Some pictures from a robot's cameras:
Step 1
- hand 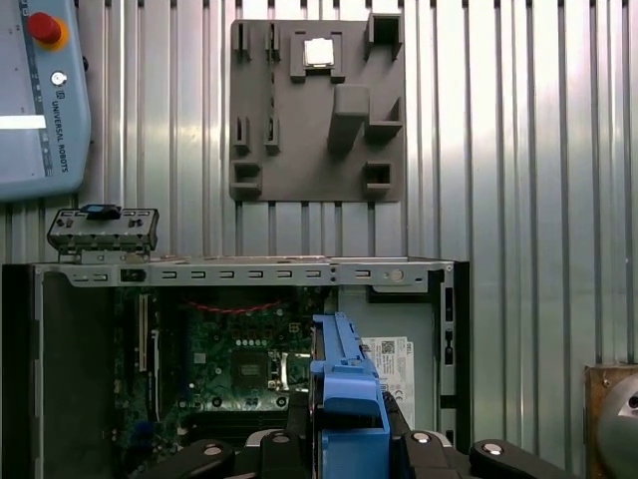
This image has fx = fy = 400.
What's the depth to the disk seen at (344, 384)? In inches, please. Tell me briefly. It's about 4.8 in away.
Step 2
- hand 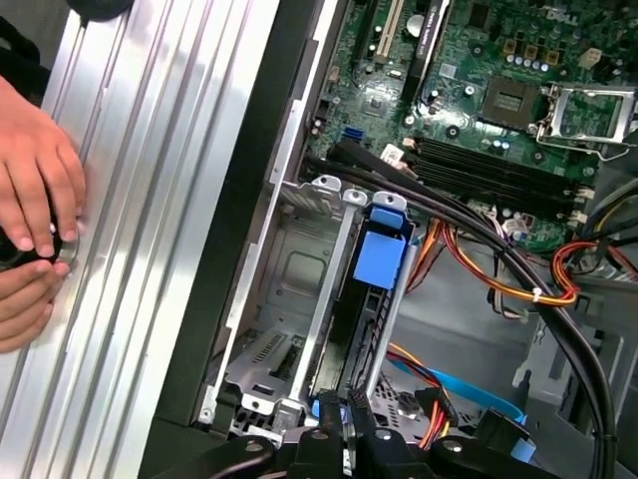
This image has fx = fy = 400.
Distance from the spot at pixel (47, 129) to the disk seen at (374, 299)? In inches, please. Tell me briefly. Around 13.4 in.
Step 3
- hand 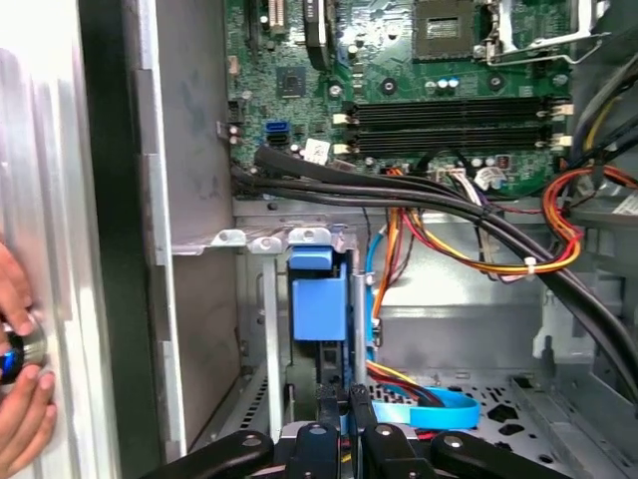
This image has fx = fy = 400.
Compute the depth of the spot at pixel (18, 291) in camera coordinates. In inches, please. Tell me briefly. About 13.3 in.
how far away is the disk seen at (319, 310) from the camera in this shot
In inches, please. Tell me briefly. Close to 6.5 in.
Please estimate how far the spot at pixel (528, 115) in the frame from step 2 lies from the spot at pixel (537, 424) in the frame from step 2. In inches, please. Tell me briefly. The distance is about 10.0 in.
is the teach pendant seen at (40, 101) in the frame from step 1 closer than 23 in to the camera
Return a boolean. true
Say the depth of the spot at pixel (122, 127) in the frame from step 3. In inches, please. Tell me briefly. It's about 5.8 in away.
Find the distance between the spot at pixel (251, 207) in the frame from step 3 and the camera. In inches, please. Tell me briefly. 12.4 in or so.
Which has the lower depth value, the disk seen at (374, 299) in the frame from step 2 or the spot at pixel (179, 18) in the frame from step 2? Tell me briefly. The closer one is the disk seen at (374, 299) in the frame from step 2.
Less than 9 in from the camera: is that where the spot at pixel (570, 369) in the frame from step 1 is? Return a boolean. false
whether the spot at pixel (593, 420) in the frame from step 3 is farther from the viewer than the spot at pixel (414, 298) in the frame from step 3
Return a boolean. false
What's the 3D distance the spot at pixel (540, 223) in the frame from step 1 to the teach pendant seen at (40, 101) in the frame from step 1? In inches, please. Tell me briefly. About 23.6 in apart.
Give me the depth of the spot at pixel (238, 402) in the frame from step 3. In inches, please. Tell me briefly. The spot at pixel (238, 402) in the frame from step 3 sits about 10.3 in away.
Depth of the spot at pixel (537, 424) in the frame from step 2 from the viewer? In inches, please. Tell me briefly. 12.2 in.
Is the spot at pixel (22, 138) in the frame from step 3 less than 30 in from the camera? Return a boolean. true
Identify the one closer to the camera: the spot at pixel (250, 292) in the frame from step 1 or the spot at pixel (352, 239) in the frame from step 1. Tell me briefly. The spot at pixel (250, 292) in the frame from step 1 is closest.
